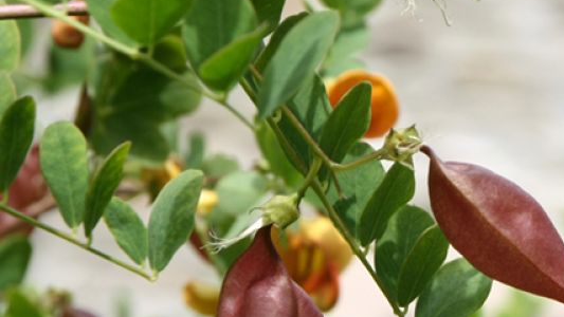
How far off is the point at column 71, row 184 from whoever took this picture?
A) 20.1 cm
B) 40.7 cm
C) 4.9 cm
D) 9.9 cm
B

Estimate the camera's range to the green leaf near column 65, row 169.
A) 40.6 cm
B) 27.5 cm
A

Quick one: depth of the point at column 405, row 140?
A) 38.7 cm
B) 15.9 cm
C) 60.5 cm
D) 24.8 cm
A

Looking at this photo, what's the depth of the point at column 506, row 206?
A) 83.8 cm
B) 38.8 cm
B

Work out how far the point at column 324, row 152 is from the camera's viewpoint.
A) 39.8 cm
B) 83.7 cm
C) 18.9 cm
A

